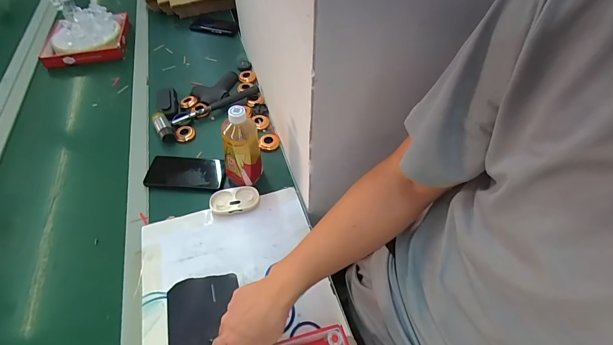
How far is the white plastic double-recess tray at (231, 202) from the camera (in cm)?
64.2
